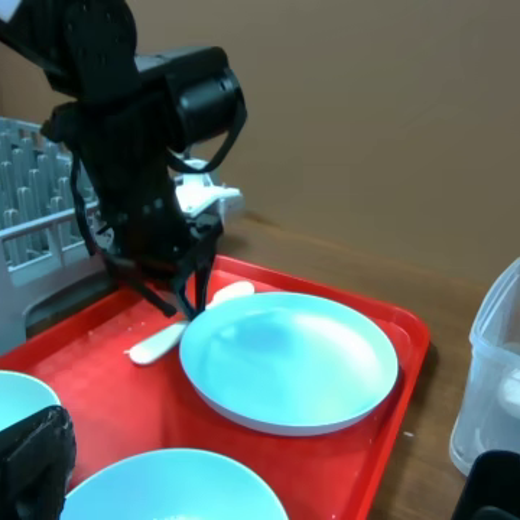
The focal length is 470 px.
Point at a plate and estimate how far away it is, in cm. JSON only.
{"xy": [289, 358], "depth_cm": 41.6}
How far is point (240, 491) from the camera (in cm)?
25.2
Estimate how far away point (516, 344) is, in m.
0.444
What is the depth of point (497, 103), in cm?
52.2
